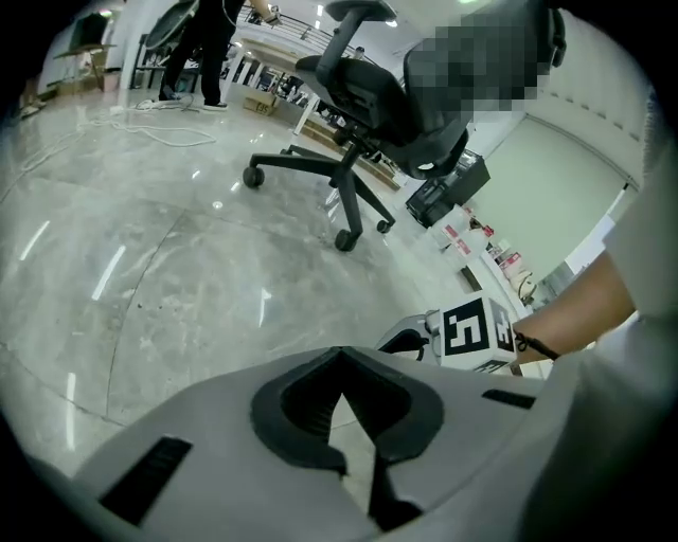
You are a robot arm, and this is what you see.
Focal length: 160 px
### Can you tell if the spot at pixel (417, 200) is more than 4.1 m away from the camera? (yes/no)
No

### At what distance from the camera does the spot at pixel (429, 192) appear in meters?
1.76 m

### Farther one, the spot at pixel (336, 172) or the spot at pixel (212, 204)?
The spot at pixel (336, 172)

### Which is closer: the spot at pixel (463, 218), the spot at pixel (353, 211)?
The spot at pixel (353, 211)

